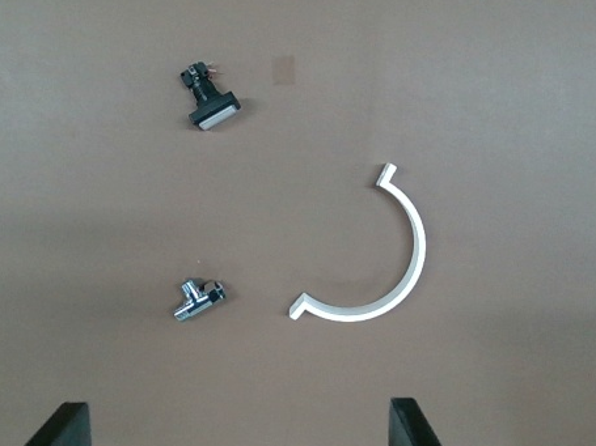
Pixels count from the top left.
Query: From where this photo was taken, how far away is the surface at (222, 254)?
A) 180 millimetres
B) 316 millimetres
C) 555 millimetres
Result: C
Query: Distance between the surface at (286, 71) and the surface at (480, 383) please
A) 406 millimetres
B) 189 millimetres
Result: A
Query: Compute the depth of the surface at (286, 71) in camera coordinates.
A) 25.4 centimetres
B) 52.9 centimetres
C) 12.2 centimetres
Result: B
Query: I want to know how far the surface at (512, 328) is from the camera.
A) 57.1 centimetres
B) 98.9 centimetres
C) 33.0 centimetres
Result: A
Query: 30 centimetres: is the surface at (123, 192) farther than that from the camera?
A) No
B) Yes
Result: B
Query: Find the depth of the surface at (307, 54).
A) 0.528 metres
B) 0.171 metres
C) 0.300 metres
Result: A
